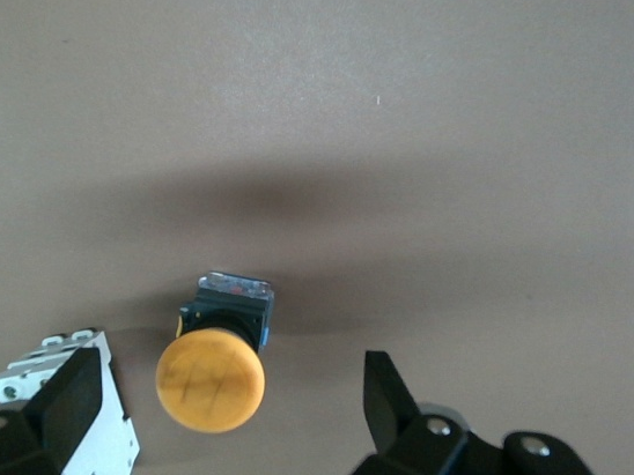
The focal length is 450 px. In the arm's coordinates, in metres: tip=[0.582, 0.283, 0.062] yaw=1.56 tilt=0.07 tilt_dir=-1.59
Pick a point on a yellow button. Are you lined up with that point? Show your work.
Yellow button: at (208, 379)
Spot straight below the gripper: (237, 362)
Gap right in the picture ≈ -0.009 m
Gap up in the picture ≈ 0.000 m
Picture right, in the arm's axes = (cos(yaw), sin(yaw)) = (cos(1.56), sin(1.56)) = (0.011, 1.000)
Picture up, in the arm's axes = (-sin(yaw), cos(yaw)) = (-1.000, 0.011)
Move = gap right * picture right + gap up * picture up = -0.009 * (0.011, 1.000) + 0.000 * (-1.000, 0.011) = (0.000, -0.009) m
New position = tip + move = (0.582, 0.283) + (0.000, -0.009) = (0.582, 0.274) m
Length of the move = sqrt(0.000^2 + (-0.009)^2) = 0.009 m
Lined up (within 0.02 m)? 0.009 < 0.02, so yes
